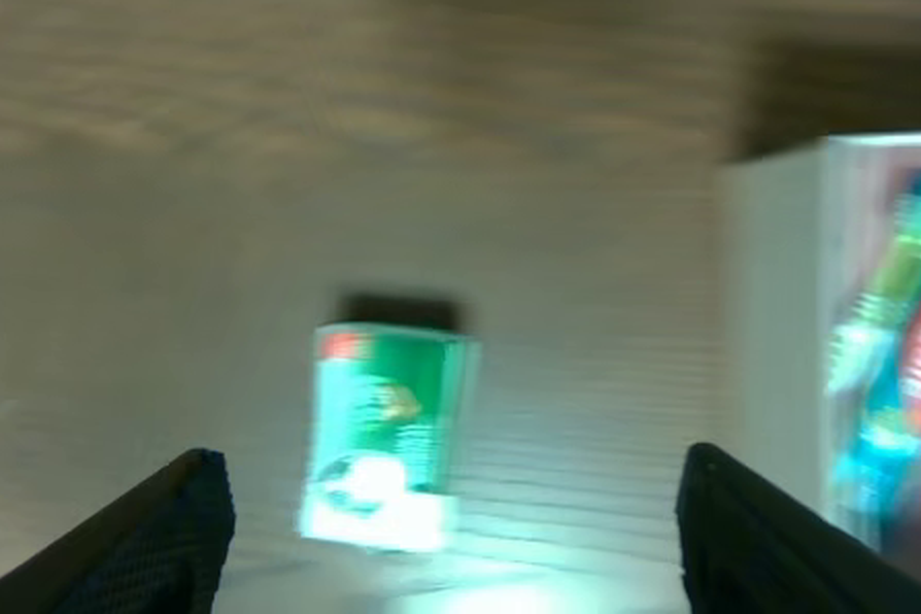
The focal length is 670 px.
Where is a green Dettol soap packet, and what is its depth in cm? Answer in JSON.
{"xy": [388, 369], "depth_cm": 26.3}
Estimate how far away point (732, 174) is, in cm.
28.3
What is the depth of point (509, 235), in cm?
28.8
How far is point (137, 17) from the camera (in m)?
0.293
